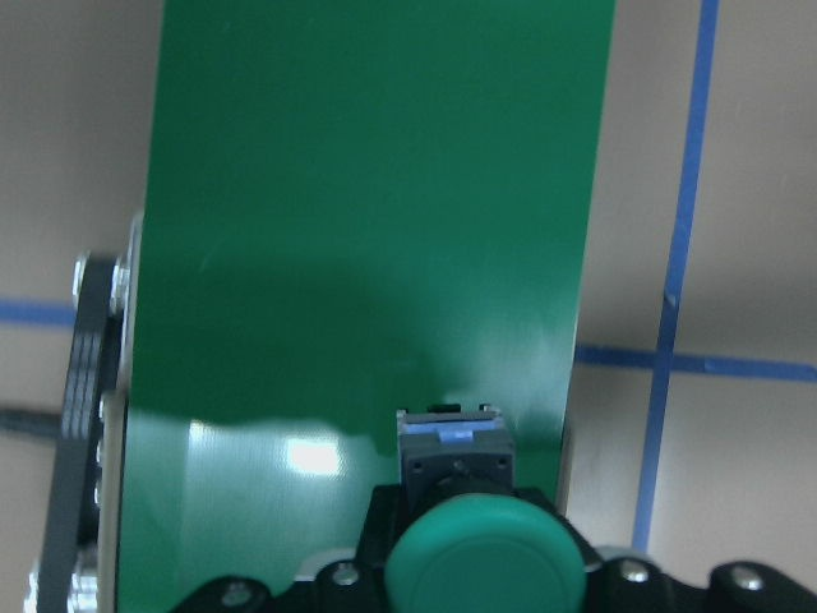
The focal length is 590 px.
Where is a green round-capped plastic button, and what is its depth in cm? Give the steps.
Location: (483, 552)
Opposite edges: (392, 553), (578, 553)
Apparent size = 578 - 392 = 186 px
Actual size ≈ 3.5 cm
Depth = focal length · actual size / apparent size = 590 · 3.5 / 186 = 11.1 cm
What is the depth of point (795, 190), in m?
0.317
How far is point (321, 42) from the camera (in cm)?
19.0
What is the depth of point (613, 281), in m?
0.298
